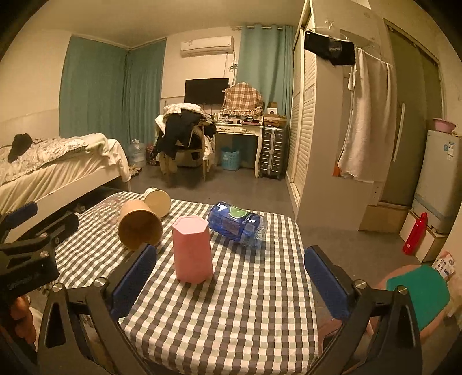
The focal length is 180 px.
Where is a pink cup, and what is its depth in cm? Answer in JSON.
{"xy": [193, 251], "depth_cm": 23.1}
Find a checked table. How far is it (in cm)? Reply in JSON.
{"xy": [245, 311], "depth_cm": 20.7}
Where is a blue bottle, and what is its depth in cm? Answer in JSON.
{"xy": [238, 225], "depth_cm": 31.7}
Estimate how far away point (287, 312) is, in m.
0.204
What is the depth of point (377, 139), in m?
0.903
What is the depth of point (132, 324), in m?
0.162
